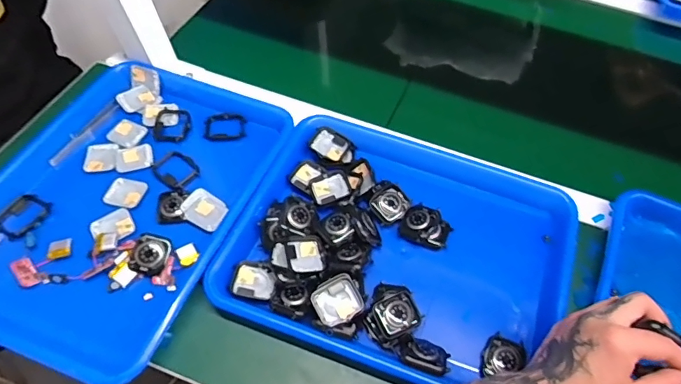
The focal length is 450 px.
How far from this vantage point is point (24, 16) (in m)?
0.713

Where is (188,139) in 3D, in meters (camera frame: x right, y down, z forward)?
(-0.173, -0.060, 0.541)

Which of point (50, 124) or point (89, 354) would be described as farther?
point (50, 124)

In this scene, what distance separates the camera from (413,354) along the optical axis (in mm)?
384

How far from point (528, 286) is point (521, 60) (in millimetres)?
576

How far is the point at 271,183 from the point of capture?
1.636ft

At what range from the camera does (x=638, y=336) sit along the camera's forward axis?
29.9 centimetres

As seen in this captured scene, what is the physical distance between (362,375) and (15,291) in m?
0.329

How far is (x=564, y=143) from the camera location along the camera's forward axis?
24.43 inches

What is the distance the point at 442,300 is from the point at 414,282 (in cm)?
3.3

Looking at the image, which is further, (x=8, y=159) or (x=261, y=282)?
(x=8, y=159)

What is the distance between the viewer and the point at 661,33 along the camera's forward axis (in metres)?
0.665

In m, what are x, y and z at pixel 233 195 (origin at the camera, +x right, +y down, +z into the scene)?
(-0.114, 0.005, 0.500)

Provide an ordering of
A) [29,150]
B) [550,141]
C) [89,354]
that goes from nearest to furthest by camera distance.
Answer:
[89,354], [29,150], [550,141]

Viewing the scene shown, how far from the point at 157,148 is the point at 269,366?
276 mm

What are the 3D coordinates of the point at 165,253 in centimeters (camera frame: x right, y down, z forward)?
(-17.0, 6.1, 46.2)

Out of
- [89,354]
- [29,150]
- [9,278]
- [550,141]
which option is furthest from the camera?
[550,141]

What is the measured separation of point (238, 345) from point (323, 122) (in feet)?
0.846

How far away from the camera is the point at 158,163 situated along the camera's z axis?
519 millimetres

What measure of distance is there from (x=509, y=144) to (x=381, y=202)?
35.4cm

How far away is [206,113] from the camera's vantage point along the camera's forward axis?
1.840 ft

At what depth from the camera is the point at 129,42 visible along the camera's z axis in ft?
1.826

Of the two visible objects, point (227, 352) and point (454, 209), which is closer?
point (227, 352)
